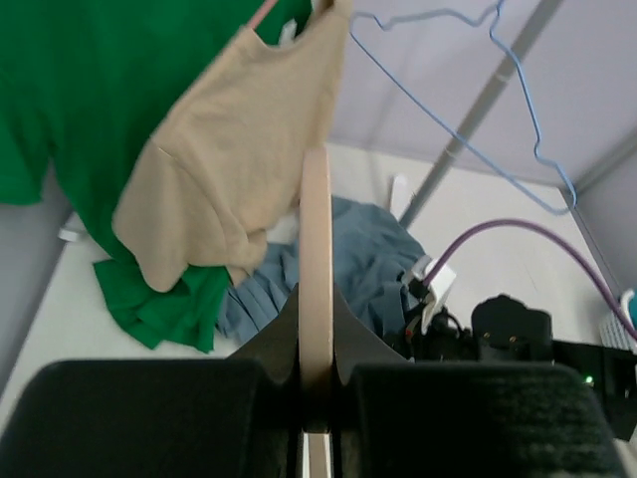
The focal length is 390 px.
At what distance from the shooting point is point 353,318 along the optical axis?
10.5 centimetres

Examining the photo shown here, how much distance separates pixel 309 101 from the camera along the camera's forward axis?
604mm

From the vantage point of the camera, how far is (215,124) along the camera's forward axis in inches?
15.99

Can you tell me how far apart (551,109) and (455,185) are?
268mm

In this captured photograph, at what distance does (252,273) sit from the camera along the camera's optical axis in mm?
625

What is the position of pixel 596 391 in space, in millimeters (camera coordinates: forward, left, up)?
(356, -254, -138)

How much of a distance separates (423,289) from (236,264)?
0.885ft

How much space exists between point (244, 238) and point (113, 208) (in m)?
0.192

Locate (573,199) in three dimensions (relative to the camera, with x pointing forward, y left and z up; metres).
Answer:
(1.073, -0.701, 0.118)

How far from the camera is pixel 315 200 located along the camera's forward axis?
89 millimetres

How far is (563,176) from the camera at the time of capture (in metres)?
1.027

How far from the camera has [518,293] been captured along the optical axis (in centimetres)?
80.0

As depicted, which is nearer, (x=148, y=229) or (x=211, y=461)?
(x=211, y=461)

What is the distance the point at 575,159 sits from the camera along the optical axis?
101.5 centimetres

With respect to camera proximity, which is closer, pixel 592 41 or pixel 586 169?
pixel 592 41

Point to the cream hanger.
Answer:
(317, 248)

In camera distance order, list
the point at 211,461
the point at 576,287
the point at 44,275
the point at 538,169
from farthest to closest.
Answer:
the point at 538,169 > the point at 576,287 > the point at 44,275 > the point at 211,461

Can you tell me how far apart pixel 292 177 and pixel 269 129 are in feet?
0.524
